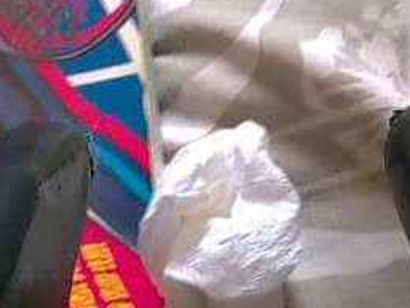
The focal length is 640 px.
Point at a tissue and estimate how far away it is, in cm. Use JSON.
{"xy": [219, 229], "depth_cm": 12.7}
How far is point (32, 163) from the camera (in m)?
0.076
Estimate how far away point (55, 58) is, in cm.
14.8
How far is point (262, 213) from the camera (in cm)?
12.8
